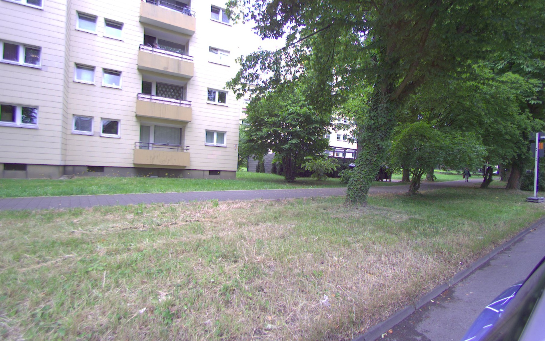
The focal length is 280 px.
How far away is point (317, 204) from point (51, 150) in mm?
12702

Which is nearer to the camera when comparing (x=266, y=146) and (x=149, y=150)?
(x=149, y=150)

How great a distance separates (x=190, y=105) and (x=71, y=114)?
6.12 meters

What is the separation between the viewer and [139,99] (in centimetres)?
1567

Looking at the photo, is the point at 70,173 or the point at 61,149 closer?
the point at 61,149

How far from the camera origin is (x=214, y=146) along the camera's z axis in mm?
18543

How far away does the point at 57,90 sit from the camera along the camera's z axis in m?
13.2

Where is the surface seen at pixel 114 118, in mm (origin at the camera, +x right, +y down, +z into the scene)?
(-8612, -2632, 15750)

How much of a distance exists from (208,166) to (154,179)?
4.23 meters

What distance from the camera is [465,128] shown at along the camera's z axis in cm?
1153

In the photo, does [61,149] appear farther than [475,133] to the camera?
Yes

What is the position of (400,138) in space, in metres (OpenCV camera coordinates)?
(4.50, -0.94, 9.67)

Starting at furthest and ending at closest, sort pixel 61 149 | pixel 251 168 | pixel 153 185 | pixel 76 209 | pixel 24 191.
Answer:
1. pixel 251 168
2. pixel 61 149
3. pixel 153 185
4. pixel 24 191
5. pixel 76 209

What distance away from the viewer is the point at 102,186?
10.6 metres

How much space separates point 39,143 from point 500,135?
20.6m

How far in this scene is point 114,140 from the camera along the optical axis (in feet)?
51.6

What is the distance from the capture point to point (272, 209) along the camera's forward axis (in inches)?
277

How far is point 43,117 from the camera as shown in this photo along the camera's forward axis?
1299 centimetres

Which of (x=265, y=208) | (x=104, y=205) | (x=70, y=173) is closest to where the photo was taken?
(x=104, y=205)

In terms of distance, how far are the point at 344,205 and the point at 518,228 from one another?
4.00 meters

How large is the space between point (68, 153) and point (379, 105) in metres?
15.3

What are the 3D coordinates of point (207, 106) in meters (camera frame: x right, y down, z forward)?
(-3.98, -3.77, 18.29)

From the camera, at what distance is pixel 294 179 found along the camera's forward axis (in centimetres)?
1906
